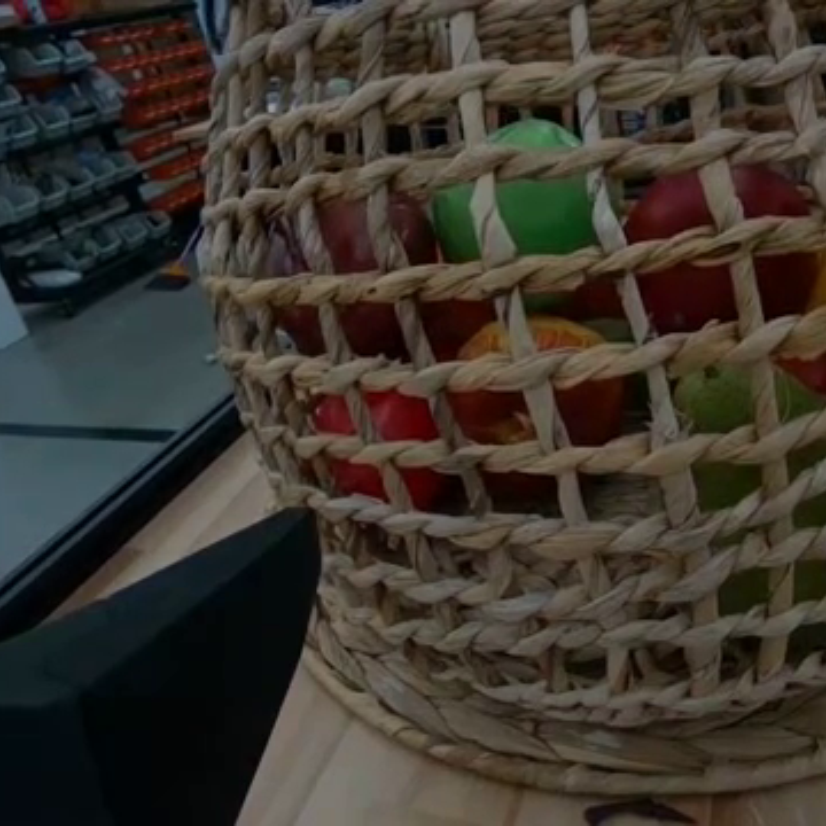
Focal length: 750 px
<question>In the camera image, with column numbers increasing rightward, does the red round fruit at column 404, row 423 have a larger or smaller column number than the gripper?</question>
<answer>smaller</answer>
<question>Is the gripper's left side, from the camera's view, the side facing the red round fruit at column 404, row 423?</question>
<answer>yes</answer>
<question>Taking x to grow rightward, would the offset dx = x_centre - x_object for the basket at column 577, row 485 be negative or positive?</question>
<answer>negative</answer>
